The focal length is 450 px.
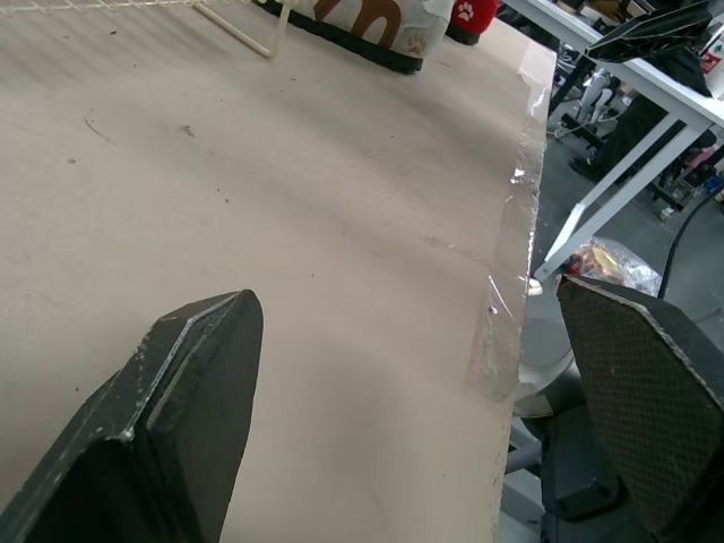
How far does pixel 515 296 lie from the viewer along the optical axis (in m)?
0.22

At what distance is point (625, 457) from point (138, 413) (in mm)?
77

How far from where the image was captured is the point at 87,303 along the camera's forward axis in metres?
0.13

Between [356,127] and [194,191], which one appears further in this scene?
[356,127]

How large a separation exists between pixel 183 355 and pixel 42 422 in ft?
0.21

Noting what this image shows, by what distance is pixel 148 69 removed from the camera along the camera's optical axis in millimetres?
223

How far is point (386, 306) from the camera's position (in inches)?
6.98

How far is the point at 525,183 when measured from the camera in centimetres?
31.4

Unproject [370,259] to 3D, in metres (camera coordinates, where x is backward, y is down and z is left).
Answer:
(-0.192, -0.004, -0.002)

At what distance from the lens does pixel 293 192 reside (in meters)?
0.20

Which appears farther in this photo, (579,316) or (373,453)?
(373,453)

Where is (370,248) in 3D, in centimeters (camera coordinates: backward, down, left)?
(-19.8, -1.0, -0.2)

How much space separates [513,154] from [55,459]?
0.34 m

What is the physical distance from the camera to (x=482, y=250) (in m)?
0.24

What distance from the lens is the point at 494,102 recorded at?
1.345 ft

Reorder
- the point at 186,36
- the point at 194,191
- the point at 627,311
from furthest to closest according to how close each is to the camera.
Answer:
the point at 186,36, the point at 194,191, the point at 627,311

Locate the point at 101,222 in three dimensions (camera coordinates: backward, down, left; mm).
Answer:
(-147, -16, 88)

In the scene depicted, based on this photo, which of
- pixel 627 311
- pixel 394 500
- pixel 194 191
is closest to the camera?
pixel 627 311

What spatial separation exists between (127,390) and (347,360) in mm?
96

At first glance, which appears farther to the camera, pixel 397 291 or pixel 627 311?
pixel 397 291

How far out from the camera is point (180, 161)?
0.604 feet

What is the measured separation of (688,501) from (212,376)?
70 millimetres

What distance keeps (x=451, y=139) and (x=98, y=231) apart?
24.1 cm
